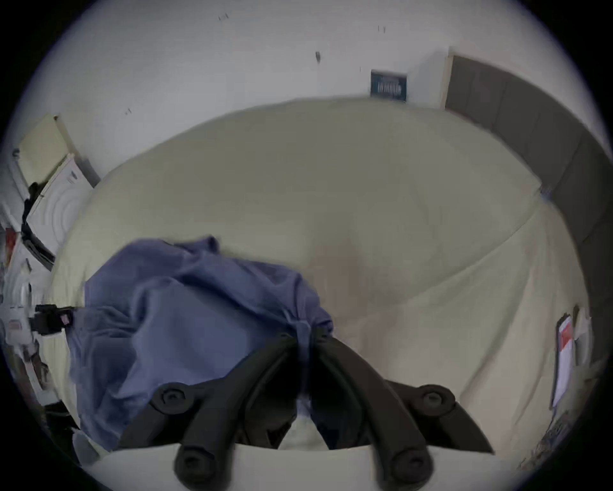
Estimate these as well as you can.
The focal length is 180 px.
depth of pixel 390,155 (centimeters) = 25
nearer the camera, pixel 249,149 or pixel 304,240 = pixel 304,240
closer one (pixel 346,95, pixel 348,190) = pixel 348,190
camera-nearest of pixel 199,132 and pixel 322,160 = pixel 322,160
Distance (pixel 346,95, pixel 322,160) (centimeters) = 62
